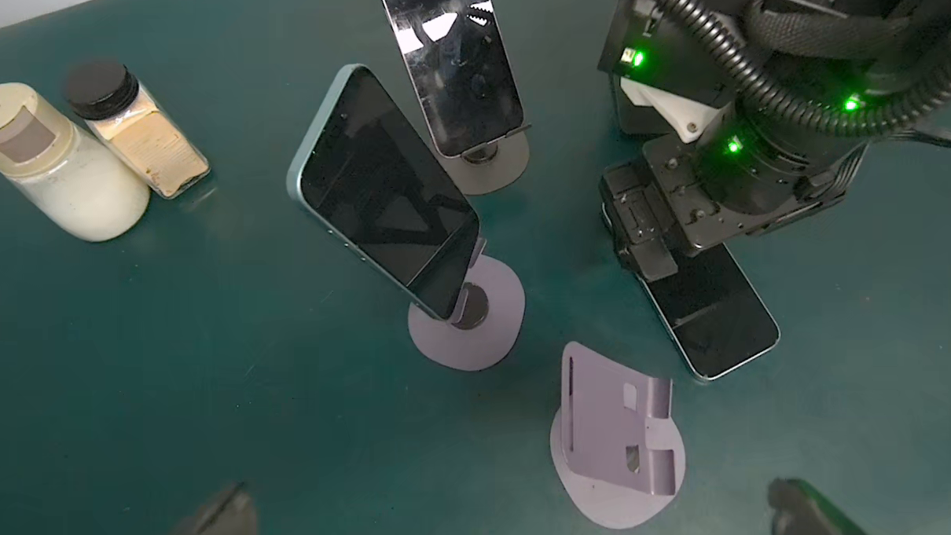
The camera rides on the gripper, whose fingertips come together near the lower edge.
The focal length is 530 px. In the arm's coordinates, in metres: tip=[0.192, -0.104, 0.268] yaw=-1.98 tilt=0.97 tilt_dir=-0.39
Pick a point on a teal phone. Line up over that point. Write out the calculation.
Teal phone: pixel (365, 179)
Going straight down, the gripper lands at: (512, 524)
Error right in the image ≈ -0.068 m
Error up in the image ≈ 0.133 m
Image right, in the arm's axes = (cos(yaw), sin(yaw)) = (cos(-1.98), sin(-1.98)) = (-0.398, -0.917)
Image up, in the arm's axes = (-sin(yaw), cos(yaw)) = (0.917, -0.398)
Move = error right × image right + error up × image up = -0.068 × (-0.398, -0.917) + 0.133 × (0.917, -0.398) = (0.149, 0.009) m
Goal = tip + move = (0.192, -0.104) + (0.149, 0.009) = (0.341, -0.095) m
Distance to move = √(0.149² + 0.009²) = 0.149 m
Lined up before the move (within 0.02 m)? 0.149 ≥ 0.02, so no
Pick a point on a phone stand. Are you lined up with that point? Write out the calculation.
Phone stand: pixel (465, 342)
Going straight down, the gripper lands at: (512, 524)
Error right in the image ≈ -0.033 m
Error up in the image ≈ 0.107 m
Image right, in the arm's axes = (cos(yaw), sin(yaw)) = (cos(-1.98), sin(-1.98)) = (-0.398, -0.917)
Image up, in the arm's axes = (-sin(yaw), cos(yaw)) = (0.917, -0.398)
Move = error right × image right + error up × image up = -0.033 × (-0.398, -0.917) + 0.107 × (0.917, -0.398) = (0.111, -0.012) m
Goal = tip + move = (0.192, -0.104) + (0.111, -0.012) = (0.303, -0.116) m
Distance to move = √(0.111² + (-0.012)²) = 0.112 m
Lined up (within 0.02 m)? 0.112 ≥ 0.02, so no
